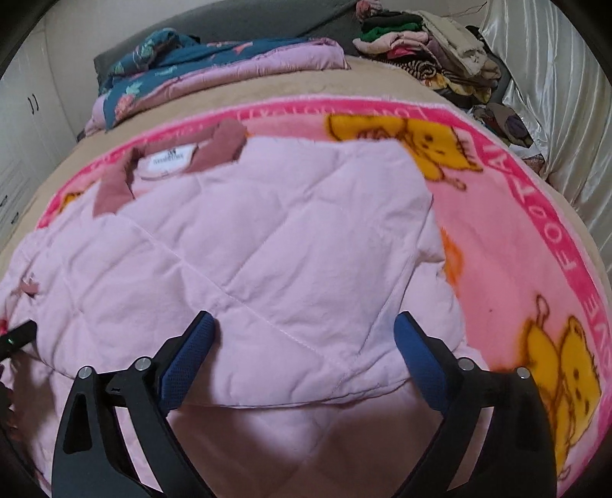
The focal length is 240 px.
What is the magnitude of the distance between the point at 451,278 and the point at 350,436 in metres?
0.135

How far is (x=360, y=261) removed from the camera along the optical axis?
11.1 cm

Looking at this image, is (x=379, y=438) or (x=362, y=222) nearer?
(x=379, y=438)

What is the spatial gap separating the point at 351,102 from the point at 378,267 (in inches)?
16.95

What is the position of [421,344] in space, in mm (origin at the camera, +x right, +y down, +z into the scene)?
(46, 36, 79)

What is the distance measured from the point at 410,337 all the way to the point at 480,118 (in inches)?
58.04

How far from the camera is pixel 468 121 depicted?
36.3 centimetres

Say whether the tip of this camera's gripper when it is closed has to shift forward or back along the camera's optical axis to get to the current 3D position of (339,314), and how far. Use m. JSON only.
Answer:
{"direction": "back", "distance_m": 0.030}

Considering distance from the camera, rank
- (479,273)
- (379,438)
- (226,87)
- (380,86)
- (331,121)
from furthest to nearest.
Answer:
1. (226,87)
2. (380,86)
3. (331,121)
4. (479,273)
5. (379,438)

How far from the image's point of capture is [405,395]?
0.089m

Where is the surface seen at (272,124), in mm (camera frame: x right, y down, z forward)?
(-49, -198, 327)

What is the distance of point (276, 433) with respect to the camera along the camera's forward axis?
8.5 cm

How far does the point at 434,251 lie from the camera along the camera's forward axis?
12.2 cm

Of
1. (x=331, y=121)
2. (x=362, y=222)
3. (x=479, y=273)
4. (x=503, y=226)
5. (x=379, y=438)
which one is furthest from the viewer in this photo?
(x=331, y=121)

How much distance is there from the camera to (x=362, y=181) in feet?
0.481

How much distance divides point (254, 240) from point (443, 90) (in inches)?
59.45

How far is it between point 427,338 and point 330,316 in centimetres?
4.3

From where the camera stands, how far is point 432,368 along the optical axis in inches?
2.71

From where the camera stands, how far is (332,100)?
41.0 centimetres

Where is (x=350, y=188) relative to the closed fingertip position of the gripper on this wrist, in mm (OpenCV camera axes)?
(28, -77, 14)

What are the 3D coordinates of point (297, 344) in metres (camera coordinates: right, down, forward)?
(-0.003, 0.040, 0.097)

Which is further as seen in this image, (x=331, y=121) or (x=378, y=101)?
(x=378, y=101)

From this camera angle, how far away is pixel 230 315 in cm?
10.8

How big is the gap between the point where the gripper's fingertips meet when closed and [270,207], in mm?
69

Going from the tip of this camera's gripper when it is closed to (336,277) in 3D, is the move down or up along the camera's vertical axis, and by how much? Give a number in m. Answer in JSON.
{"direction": "up", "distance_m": 0.025}

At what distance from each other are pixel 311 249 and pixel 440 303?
0.240 ft
